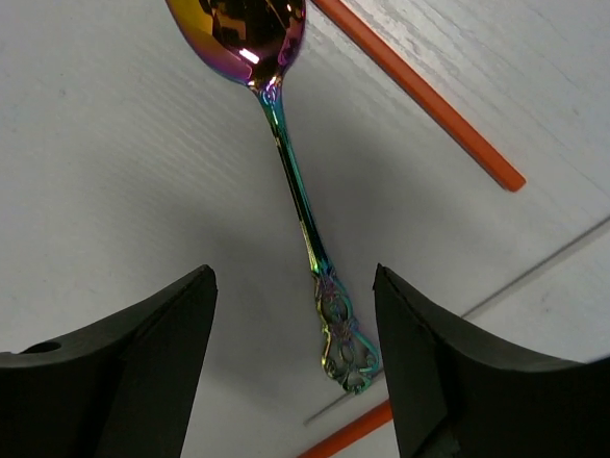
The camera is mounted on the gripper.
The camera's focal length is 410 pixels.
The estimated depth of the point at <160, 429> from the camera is 0.095 m.
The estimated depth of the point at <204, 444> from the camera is 0.210 m.
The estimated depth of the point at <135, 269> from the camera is 0.175 m.
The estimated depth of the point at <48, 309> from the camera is 0.184 m.
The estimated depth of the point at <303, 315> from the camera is 0.180 m.
